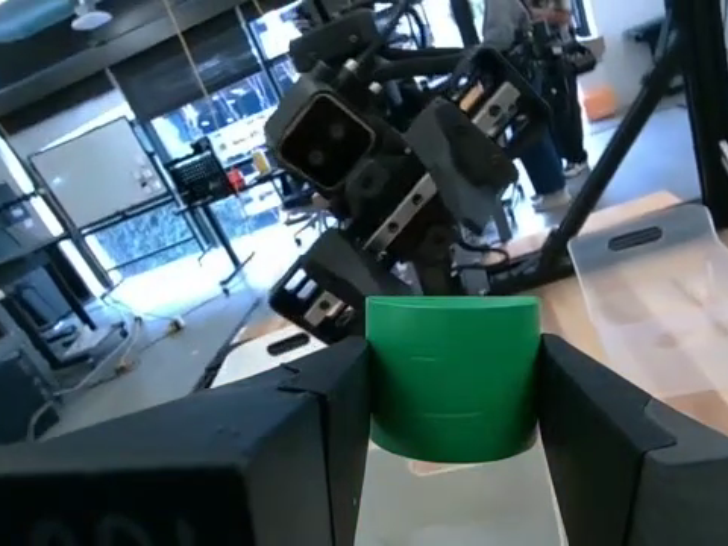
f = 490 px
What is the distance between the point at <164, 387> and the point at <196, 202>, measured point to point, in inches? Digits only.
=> 73.0
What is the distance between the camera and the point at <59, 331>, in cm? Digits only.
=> 415.1
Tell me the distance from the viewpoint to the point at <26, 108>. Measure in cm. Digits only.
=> 462.1
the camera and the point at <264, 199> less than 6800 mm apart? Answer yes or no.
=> Yes
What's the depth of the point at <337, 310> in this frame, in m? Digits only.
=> 0.294
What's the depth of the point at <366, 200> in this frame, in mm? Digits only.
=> 273
